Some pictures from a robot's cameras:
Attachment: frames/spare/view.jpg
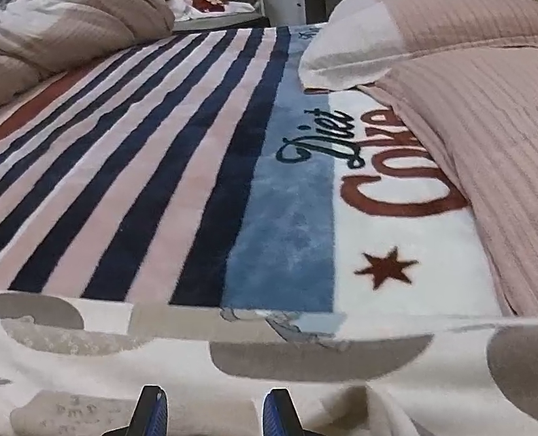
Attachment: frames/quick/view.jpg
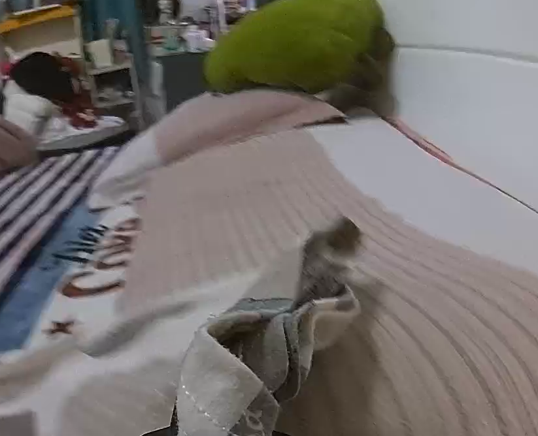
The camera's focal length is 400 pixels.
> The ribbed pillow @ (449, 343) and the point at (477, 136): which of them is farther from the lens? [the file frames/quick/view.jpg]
The point at (477, 136), it's more distant.
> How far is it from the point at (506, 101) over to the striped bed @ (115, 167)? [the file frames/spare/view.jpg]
I get 37.4 centimetres.
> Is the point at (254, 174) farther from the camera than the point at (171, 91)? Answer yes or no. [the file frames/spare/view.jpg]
no
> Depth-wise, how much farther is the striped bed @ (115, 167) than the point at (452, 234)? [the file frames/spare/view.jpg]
12.1 centimetres farther.
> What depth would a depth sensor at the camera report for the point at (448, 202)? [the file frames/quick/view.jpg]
It's about 35.5 centimetres away.
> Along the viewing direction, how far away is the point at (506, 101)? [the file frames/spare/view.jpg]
29.8 centimetres from the camera.
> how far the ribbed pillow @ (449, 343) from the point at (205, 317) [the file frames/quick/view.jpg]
Best guess: 12.6 centimetres.
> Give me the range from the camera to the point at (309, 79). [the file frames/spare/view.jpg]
Close to 53.1 centimetres.
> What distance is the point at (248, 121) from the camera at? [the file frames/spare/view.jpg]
The point at (248, 121) sits about 44.8 centimetres away.
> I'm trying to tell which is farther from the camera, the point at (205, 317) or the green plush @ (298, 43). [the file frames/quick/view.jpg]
The green plush @ (298, 43) is further.
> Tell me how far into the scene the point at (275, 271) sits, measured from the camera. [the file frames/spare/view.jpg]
Somewhere near 24.5 centimetres.
